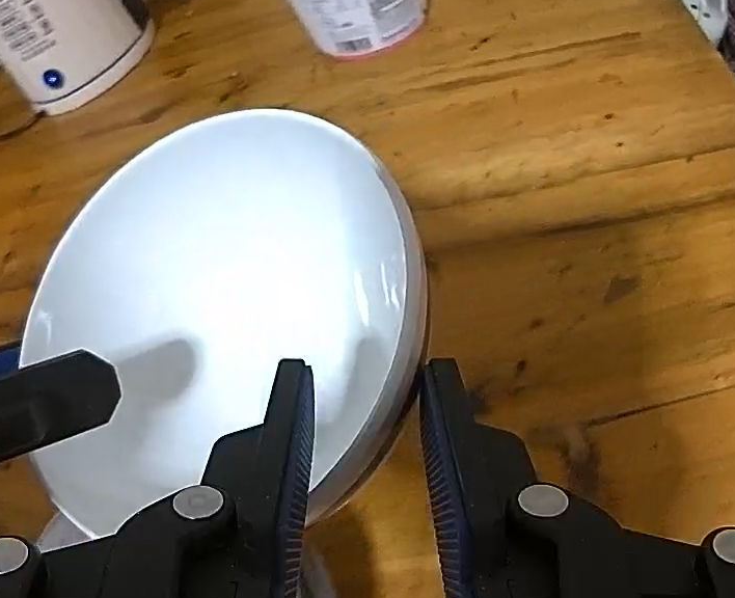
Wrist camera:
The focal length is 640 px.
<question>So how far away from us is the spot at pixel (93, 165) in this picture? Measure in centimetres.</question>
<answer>45cm.</answer>
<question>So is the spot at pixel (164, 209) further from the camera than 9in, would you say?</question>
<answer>No.</answer>
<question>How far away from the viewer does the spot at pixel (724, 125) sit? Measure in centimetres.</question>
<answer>29cm.</answer>
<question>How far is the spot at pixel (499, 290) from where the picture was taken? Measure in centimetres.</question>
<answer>28cm.</answer>
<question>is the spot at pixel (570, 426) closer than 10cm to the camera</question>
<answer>No.</answer>
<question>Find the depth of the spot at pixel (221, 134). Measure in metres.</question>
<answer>0.16m.</answer>
